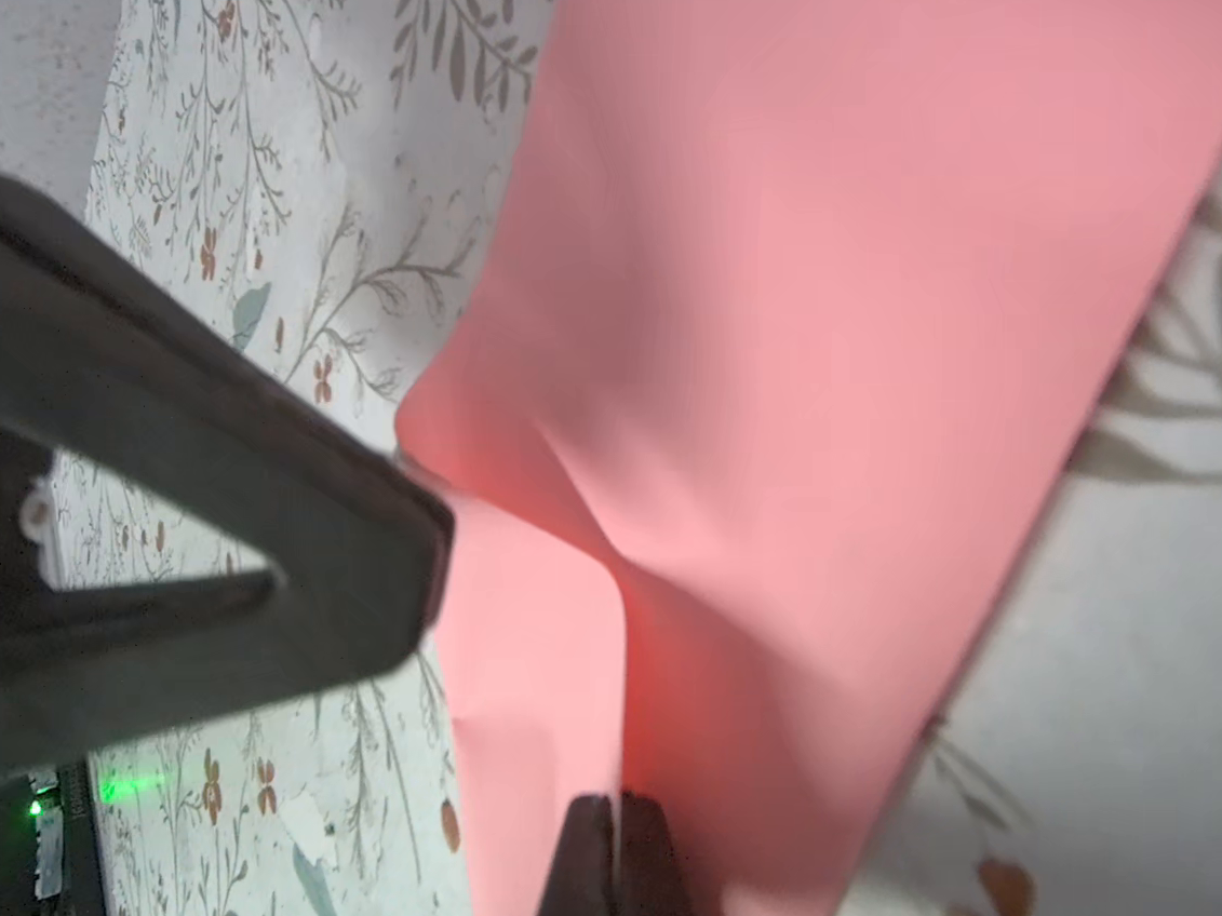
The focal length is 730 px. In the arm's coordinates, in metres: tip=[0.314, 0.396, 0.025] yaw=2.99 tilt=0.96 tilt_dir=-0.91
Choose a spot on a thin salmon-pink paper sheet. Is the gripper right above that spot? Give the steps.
Thin salmon-pink paper sheet: pixel (916, 27)
Where the gripper would land: (644, 826)
Error right in the picture ≈ 0.046 m
Error up in the picture ≈ 0.083 m
Picture right, in the arm's axes = (cos(yaw), sin(yaw)) = (cos(2.99), sin(2.99)) = (-0.989, 0.151)
Picture up, in the arm's axes = (-sin(yaw), cos(yaw)) = (-0.151, -0.989)
Move = error right × picture right + error up × picture up = 0.046 × (-0.989, 0.151) + 0.083 × (-0.151, -0.989) = (-0.058, -0.075) m
New position = tip + move = (0.314, 0.396) + (-0.058, -0.075) = (0.256, 0.321) m
Length of the move = √((-0.058)² + (-0.075)²) = 0.095 m
Lined up (within 0.02 m)? 0.095 ≥ 0.02, so no
